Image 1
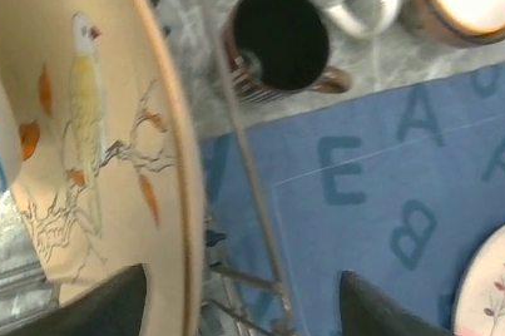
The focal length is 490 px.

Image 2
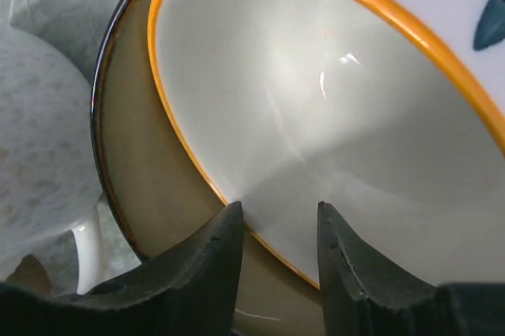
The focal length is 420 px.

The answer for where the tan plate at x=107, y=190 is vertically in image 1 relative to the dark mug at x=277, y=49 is down.
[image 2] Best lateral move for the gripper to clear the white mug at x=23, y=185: right.
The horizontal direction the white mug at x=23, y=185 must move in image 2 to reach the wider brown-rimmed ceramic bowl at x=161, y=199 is right.
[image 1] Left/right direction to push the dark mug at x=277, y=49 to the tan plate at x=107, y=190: left.
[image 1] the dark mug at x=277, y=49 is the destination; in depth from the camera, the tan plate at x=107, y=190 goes farther
